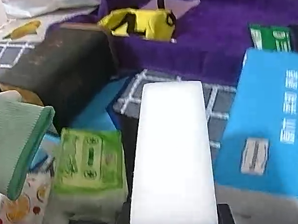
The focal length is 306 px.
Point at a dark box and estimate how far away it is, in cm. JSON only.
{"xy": [65, 74], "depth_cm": 28.0}
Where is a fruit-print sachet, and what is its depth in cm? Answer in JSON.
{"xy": [20, 209], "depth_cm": 22.7}
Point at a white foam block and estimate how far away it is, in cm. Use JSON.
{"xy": [174, 155], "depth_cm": 11.2}
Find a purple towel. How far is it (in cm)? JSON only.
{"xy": [218, 30], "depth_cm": 40.3}
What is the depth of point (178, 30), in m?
0.41
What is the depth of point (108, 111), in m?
0.31
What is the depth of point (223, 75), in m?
0.31
